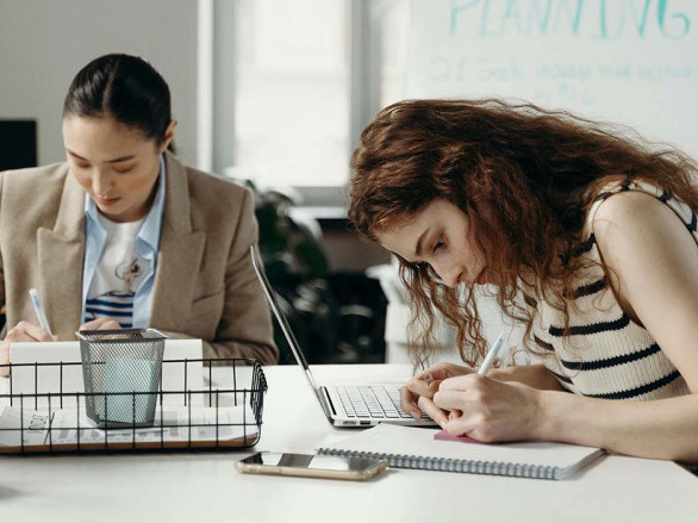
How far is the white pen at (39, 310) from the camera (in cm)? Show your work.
Edges: (32, 288), (48, 336)
True span parallel to the image plane ≈ 8.3 cm
Span in pixels = √((48 - 32)² + (336 - 288)²) = 51 px
Focal length ≈ 1050 px
Distance from the camera = focal length · true span / span in pixels = 1050 · 8.3 / 51 = 170.9 cm
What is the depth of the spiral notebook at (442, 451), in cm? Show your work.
Edges: (339, 440), (588, 467)
True span parallel to the image plane ≈ 27.3 cm
Span in pixels = √((588 - 339)² + (467 - 440)²) = 250 px
Distance from the camera = focal length · true span / span in pixels = 1050 · 27.3 / 250 = 114.7 cm
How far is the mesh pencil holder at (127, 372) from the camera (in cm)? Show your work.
Edges: (122, 329), (122, 428)
True span parallel to the image plane ≈ 11.6 cm
Span in pixels = 428 - 329 = 99 px
Distance from the camera = focal length · true span / span in pixels = 1050 · 11.6 / 99 = 123.0 cm
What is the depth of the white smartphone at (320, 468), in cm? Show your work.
Edges: (238, 461), (386, 471)
True span parallel to the image plane ≈ 15.4 cm
Span in pixels = √((386 - 238)² + (471 - 461)²) = 148 px
Distance from the camera = focal length · true span / span in pixels = 1050 · 15.4 / 148 = 109.3 cm
